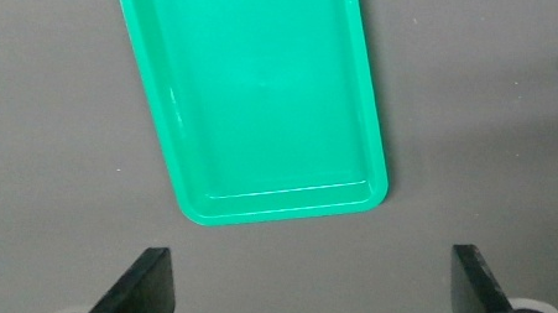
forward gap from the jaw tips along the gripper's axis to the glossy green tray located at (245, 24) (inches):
16
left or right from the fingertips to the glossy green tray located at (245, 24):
left
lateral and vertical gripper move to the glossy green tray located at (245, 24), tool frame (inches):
4 left and 4 up
